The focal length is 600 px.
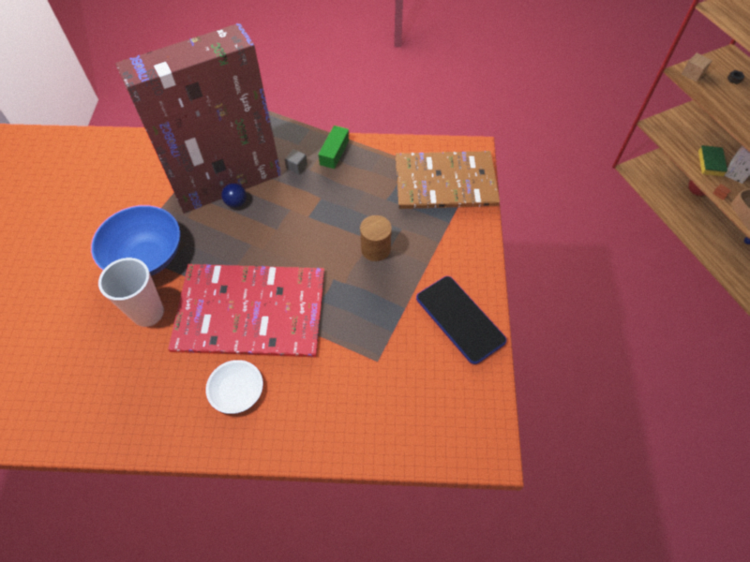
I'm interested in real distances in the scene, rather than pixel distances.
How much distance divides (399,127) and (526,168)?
524 millimetres

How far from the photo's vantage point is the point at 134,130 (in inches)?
45.98

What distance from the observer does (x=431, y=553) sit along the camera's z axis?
1.59 metres

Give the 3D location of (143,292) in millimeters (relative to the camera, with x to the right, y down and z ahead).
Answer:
(-335, 17, 868)

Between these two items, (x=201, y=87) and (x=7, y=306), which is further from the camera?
(x=7, y=306)

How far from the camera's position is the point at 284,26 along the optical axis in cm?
273.1

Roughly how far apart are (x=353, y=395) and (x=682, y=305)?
150.8 cm

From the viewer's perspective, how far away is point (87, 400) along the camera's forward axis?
0.88 m

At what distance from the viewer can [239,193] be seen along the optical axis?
1.04 meters

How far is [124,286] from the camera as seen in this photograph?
3.019 feet

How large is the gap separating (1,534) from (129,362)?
110.1cm

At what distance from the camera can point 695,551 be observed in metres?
1.59

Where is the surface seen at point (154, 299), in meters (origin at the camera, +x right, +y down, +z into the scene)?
(-0.334, 0.028, 0.907)

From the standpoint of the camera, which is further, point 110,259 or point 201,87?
point 110,259

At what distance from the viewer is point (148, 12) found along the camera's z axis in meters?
2.79

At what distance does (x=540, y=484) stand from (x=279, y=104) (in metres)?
1.75

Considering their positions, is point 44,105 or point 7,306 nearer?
point 7,306
